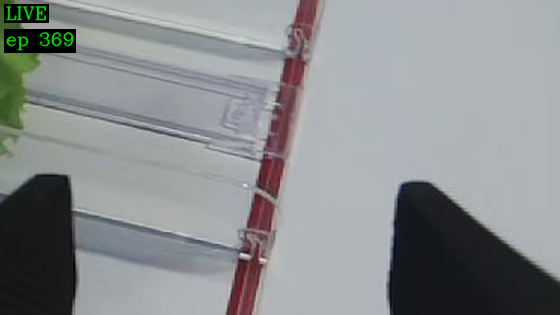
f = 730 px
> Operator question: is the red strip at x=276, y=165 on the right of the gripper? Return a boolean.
True
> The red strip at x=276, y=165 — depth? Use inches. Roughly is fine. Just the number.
13
